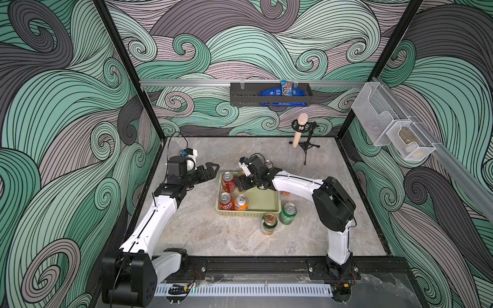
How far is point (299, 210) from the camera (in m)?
0.910
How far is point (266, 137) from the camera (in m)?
1.243
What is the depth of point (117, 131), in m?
0.837
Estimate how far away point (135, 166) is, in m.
0.978
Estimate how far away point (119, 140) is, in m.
0.850
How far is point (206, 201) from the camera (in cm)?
94.5
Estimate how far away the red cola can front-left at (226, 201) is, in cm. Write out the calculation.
Physical size ~ 8.2 cm
Edge pixels: (226, 192), (226, 210)
Apparent size = 210 - 192 = 18 px
Focal length ~ 190 px
Depth = focal length * physical size / apparent size = 190 * 8.2 / 18 = 86.6 cm
